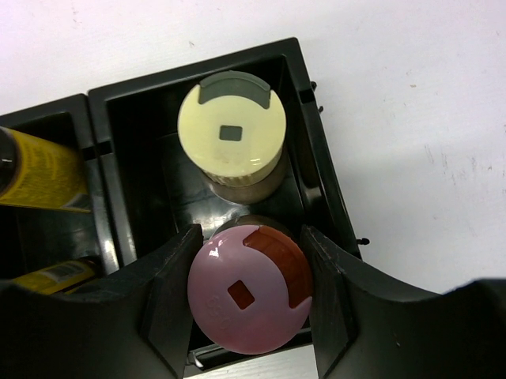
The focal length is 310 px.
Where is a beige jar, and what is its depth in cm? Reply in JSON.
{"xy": [232, 134], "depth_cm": 13.3}
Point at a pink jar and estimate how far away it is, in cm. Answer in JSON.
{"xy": [237, 272], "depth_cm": 12.1}
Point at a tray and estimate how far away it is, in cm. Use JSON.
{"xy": [319, 170], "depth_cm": 16.4}
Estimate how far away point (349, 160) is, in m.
0.240
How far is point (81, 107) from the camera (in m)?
0.168
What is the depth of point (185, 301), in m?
0.115
